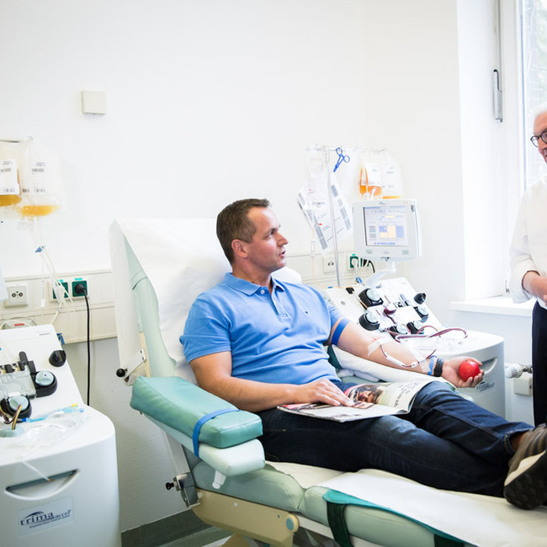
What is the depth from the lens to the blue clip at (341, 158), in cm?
264.3
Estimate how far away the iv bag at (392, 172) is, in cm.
286.7
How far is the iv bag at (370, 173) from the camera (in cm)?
274.8
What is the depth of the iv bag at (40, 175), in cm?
197.6
